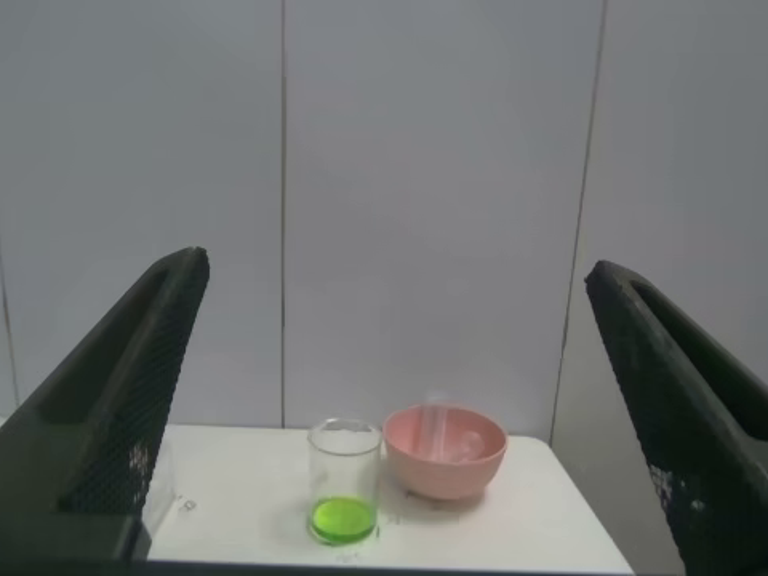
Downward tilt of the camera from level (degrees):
13°
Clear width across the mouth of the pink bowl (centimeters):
14 centimetres
